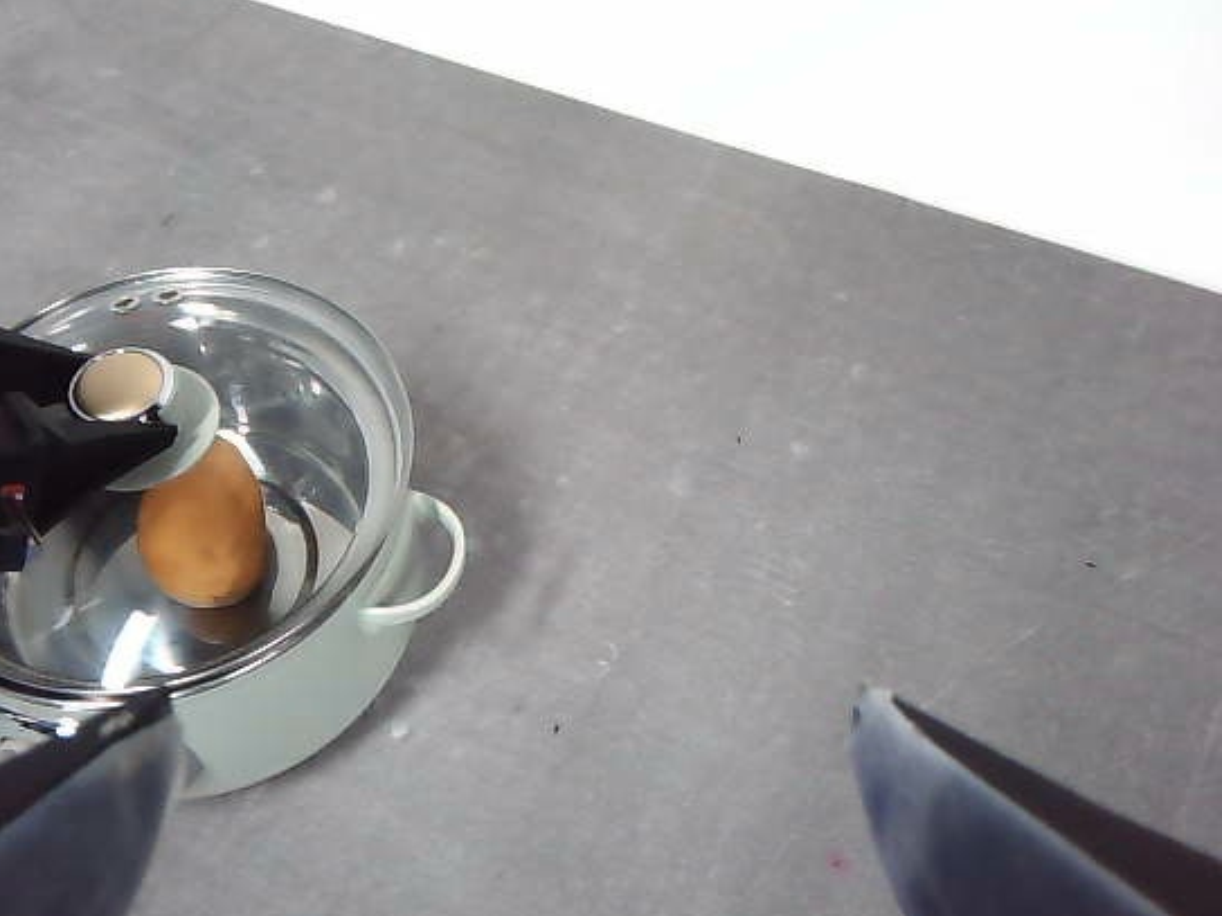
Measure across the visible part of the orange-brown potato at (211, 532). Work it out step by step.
True span ≈ 6.6 cm
Endpoints: (153, 575), (262, 495)
Span in the image = sqrt((262 - 153)^2 + (575 - 495)^2) = 135 px
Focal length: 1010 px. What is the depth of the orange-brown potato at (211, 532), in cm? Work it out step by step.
Depth = focal length * true span / span in the image = 1010 * 6.6 / 135 = 49.4 cm
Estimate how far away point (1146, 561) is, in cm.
62.3
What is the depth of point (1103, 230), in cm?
75.9
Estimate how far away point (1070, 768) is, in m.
0.550
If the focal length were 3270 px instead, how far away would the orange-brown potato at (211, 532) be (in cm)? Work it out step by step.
Depth = focal length * true span / span in the image = 3270 * 6.6 / 135 = 159.9 cm
